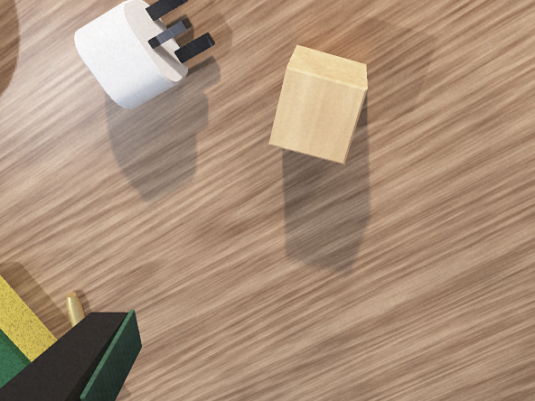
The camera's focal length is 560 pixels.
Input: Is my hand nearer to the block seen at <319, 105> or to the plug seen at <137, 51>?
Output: the block
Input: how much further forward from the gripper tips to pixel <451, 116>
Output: 19.1cm
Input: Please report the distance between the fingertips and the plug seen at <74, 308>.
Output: 28.5cm
